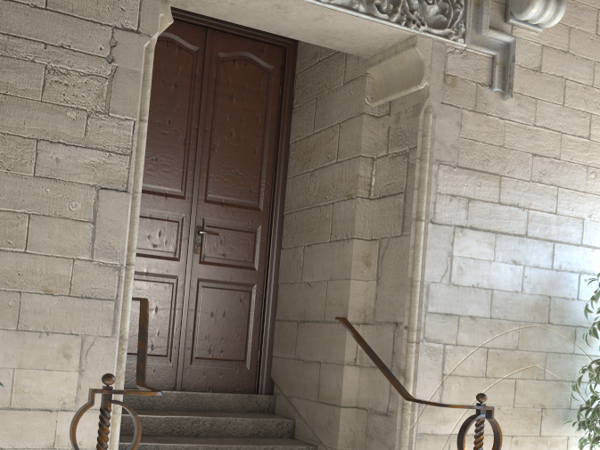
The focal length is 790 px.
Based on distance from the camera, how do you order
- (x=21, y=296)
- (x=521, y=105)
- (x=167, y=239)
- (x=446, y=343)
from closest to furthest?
(x=21, y=296) < (x=446, y=343) < (x=521, y=105) < (x=167, y=239)

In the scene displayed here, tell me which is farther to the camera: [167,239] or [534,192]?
[167,239]

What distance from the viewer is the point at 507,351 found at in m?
3.75

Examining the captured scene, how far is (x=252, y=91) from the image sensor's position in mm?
4563

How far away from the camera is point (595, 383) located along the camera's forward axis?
157 inches

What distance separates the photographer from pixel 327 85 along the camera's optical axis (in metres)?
4.31

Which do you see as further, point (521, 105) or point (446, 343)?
point (521, 105)

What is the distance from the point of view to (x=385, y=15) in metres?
3.52

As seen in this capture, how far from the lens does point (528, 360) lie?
12.5 feet

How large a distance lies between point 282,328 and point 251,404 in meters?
0.45

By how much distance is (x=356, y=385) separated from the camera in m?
3.79

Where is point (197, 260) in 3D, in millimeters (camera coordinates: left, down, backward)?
(562, 195, -4307)

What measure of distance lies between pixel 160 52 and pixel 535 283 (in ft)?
7.51

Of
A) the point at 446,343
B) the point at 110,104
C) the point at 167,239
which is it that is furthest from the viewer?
the point at 167,239

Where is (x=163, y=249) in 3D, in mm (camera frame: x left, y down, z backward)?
(734, 129, -4224)

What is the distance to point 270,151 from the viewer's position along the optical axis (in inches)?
180

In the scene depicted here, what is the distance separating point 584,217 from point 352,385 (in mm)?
1441

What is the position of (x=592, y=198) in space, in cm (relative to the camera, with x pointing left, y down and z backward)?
(-147, -13, -408)

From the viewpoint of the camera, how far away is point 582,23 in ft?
13.6

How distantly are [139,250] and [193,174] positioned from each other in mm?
522

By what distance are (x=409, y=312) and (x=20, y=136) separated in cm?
180

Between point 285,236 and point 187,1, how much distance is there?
1.52 meters

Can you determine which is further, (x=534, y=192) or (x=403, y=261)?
(x=534, y=192)
